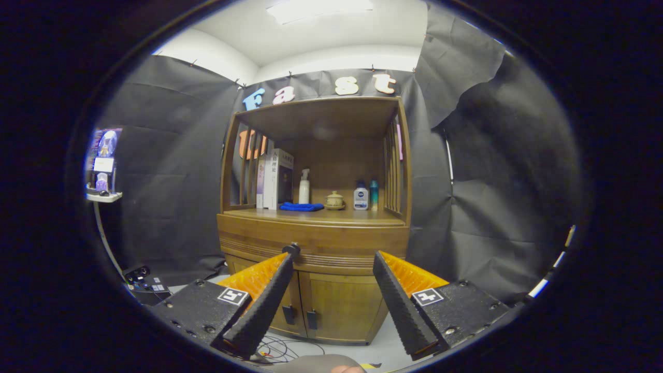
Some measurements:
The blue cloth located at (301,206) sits 621 mm from the camera.
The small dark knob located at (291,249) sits 349 mm from the camera.
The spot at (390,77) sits 1002 mm from the camera.
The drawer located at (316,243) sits 382 mm from the camera.
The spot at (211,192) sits 1076 mm from the camera.
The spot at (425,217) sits 892 mm from the camera.
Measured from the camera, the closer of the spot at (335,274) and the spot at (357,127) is the spot at (335,274).
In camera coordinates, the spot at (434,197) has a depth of 872 mm.
